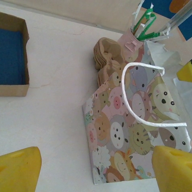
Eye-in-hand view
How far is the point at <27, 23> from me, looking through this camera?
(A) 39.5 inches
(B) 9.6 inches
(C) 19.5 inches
(C) 19.5 inches
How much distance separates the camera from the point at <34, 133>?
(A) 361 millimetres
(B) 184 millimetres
(A) 361 millimetres
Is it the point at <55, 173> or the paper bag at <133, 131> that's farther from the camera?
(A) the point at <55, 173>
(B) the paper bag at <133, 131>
(A) the point at <55, 173>
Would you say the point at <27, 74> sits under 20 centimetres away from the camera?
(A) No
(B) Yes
(A) No
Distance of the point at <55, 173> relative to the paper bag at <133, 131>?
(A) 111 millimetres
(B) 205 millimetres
(B) 205 millimetres
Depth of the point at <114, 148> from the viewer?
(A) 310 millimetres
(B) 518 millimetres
(A) 310 millimetres
